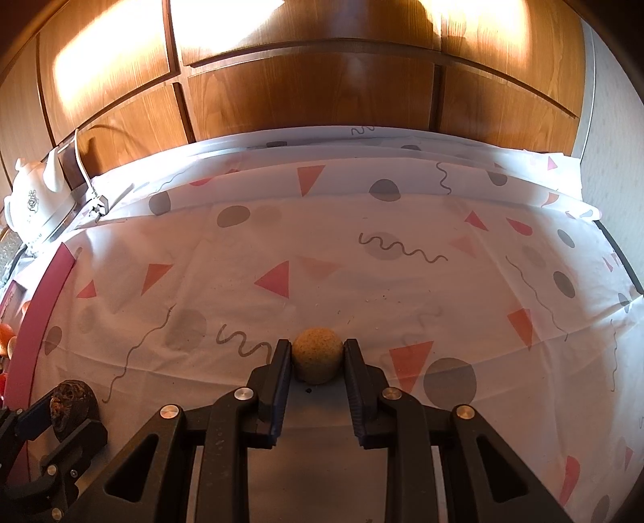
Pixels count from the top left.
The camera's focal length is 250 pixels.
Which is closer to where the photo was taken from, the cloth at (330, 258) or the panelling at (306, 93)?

The cloth.

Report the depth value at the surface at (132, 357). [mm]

About 121 mm.

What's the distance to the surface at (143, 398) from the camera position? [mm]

About 105 mm.

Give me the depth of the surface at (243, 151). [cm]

About 30.2 cm.

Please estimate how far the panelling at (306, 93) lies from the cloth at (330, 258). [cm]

About 27.4 cm.

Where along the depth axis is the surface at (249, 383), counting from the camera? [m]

About 0.089 m.

